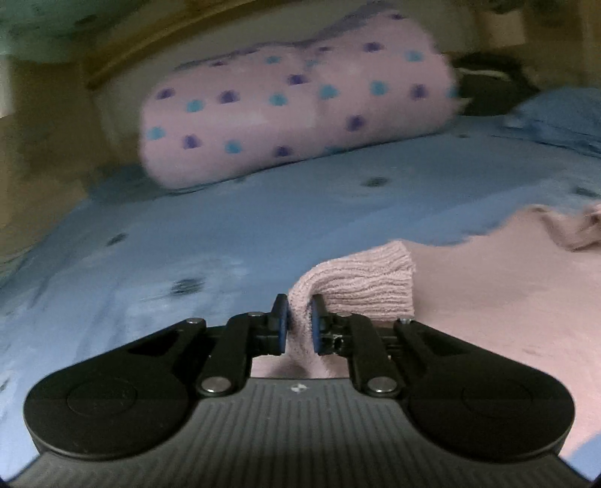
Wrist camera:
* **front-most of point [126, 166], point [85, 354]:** point [85, 354]
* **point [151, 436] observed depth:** 4.0 centimetres
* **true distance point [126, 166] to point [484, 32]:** 193.3 centimetres
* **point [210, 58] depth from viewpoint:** 70.1 centimetres
